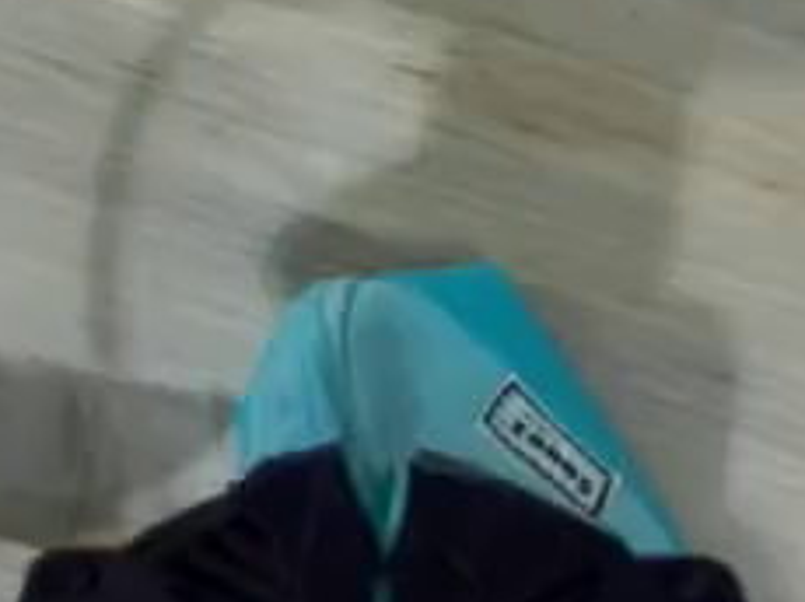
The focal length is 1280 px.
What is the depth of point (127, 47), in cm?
30.5
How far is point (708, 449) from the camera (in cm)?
31.7
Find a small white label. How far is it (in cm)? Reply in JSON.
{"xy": [516, 421], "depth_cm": 27.0}
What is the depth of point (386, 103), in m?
0.30
